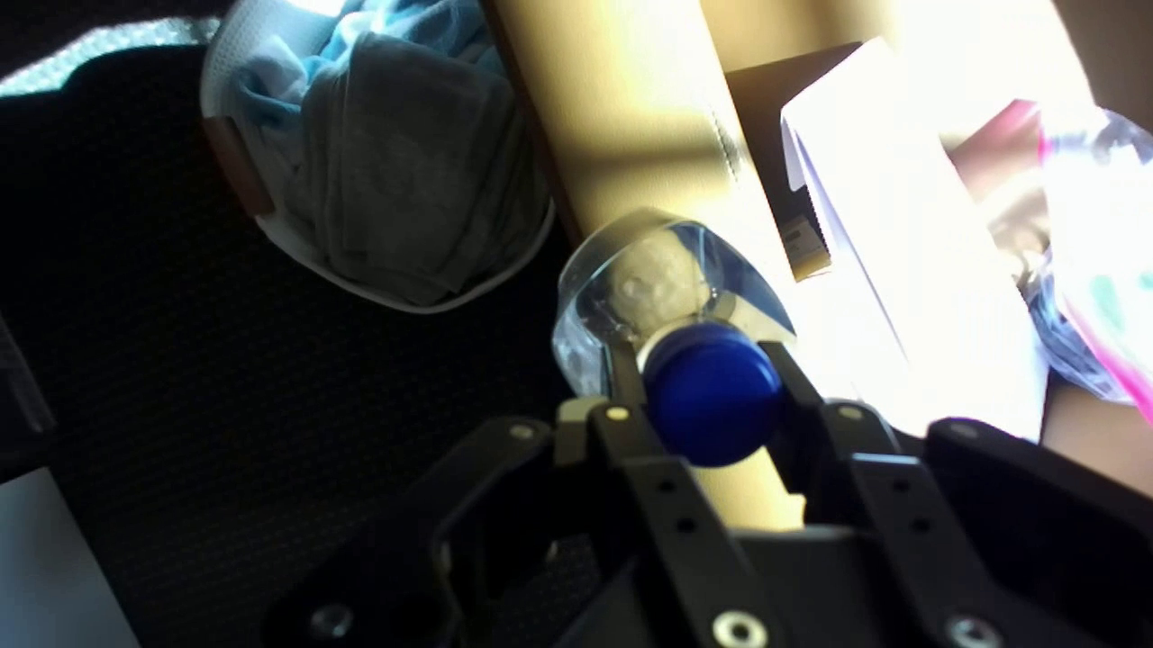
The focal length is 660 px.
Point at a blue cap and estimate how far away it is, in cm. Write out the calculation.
Location: (714, 388)
Edge pixels: (674, 331), (748, 455)
Span in pixels = √((748 - 674)² + (455 - 331)²) = 144 px
Real span ≈ 3.3 cm
Depth = focal length · real span / span in pixels = 660 · 3.3 / 144 = 15.1 cm
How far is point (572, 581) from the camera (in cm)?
105.1
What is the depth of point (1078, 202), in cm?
49.5
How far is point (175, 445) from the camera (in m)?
0.977
